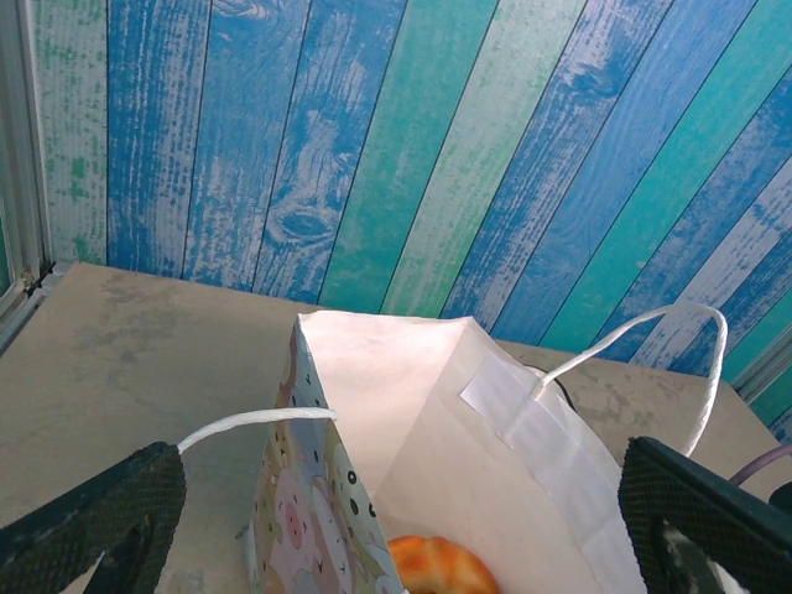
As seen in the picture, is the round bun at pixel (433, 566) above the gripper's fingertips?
no
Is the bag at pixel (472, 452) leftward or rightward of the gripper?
right
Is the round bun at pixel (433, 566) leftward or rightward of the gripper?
right
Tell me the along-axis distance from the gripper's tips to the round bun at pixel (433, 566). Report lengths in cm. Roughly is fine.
about 13 centimeters
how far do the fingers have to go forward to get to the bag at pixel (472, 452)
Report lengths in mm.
about 170 millimeters
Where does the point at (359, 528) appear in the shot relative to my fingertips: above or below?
below
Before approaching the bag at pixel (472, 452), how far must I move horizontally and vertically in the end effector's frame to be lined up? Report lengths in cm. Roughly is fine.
right 5 centimeters, down 17 centimeters
